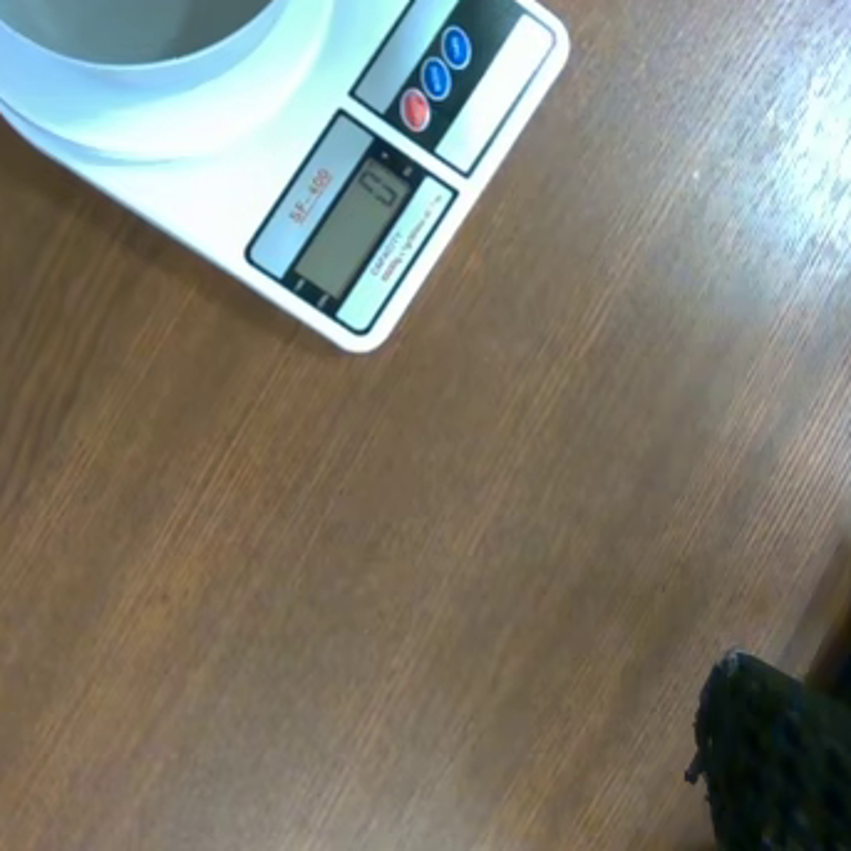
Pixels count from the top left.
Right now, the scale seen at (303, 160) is 24cm from the gripper tips.
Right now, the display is 24cm from the gripper tips.
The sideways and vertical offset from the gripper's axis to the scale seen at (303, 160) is 1cm to the left and 2cm up.
